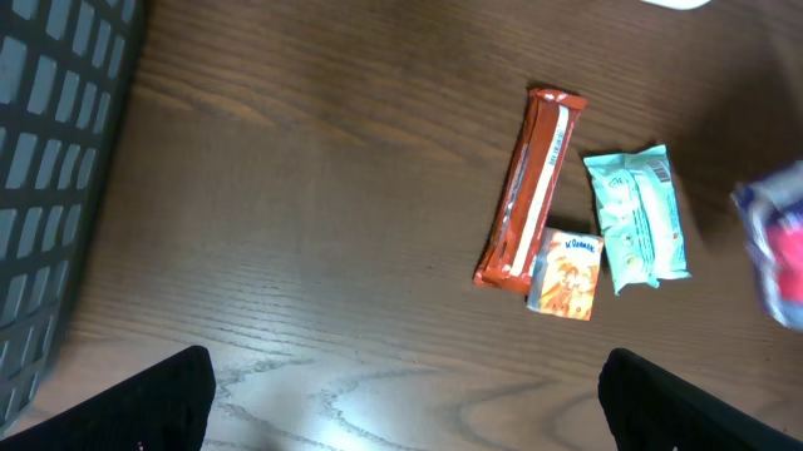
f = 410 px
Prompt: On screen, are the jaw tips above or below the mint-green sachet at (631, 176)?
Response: below

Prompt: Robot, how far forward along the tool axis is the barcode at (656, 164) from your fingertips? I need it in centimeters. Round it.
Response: ~26 centimetres

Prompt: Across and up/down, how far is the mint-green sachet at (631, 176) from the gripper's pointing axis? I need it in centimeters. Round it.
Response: 19 centimetres to the right and 4 centimetres down

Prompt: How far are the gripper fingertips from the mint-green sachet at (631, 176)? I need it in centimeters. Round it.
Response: ~32 centimetres

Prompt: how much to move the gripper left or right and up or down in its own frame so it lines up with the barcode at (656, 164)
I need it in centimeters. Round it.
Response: 21 centimetres to the right and 3 centimetres down

